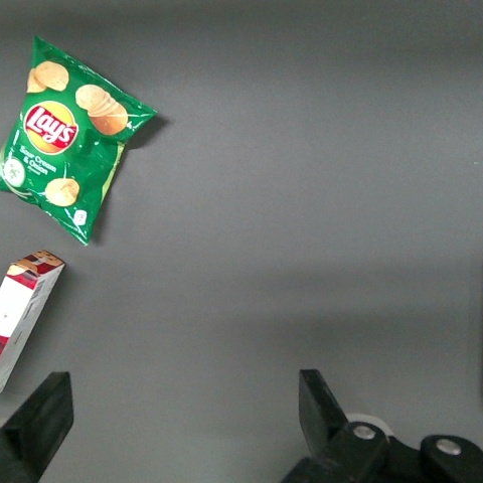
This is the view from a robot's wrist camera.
Q: would sliding the gripper to the right take it further from the box at 30,279?
A: Yes.
Q: Relative to the photo, should the box at 30,279 be pushed down or up so it arrives at the chip bag at 77,121?
A: Up.
Q: Which direction in the image should the chip bag at 77,121 move to be in line with the gripper? Say right or left.
A: Right.
